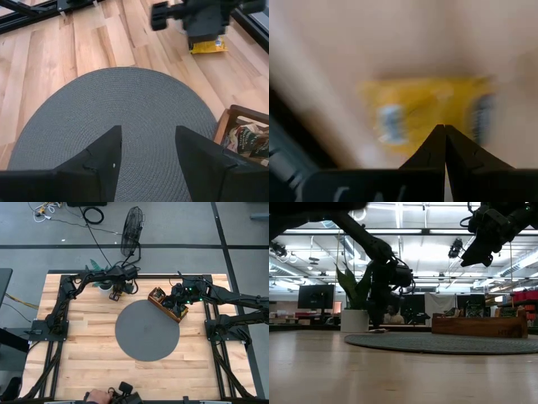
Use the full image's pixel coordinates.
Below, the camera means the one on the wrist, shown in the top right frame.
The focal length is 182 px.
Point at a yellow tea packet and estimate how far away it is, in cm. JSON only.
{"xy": [415, 114], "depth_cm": 11.1}
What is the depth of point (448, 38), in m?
0.10
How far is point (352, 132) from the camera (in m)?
0.14
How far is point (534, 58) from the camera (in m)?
0.10
